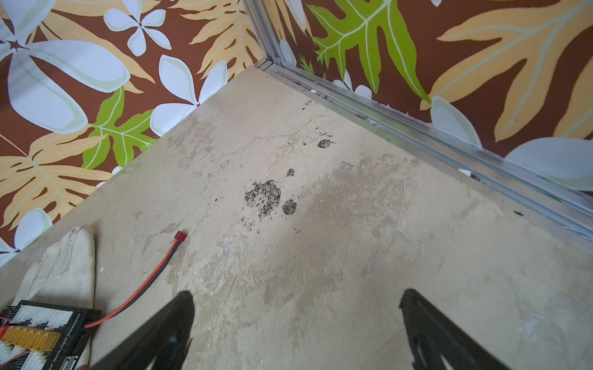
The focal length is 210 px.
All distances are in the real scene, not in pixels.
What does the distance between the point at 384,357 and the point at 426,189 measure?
5.57 inches

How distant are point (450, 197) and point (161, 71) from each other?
549 mm

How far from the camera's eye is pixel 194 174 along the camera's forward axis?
35.5cm

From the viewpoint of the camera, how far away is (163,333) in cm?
7.3

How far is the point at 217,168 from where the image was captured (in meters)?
0.34

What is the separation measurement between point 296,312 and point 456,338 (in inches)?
5.85

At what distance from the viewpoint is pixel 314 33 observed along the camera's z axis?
37.1 cm

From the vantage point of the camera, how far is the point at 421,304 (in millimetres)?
82

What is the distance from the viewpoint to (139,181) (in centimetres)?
40.8

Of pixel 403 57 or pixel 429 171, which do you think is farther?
pixel 403 57

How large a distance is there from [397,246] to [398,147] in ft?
0.36

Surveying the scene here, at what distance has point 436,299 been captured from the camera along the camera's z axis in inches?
6.35

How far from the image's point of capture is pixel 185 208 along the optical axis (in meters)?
0.32

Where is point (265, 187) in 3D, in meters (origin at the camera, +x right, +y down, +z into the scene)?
(-0.041, 0.005, 0.282)

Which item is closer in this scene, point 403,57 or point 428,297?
point 428,297

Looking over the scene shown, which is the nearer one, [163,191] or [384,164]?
[384,164]

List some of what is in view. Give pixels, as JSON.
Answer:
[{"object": "red-and-black wire", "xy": [141, 288]}]

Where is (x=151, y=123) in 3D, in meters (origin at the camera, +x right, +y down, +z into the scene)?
(-0.334, -0.130, 0.482)
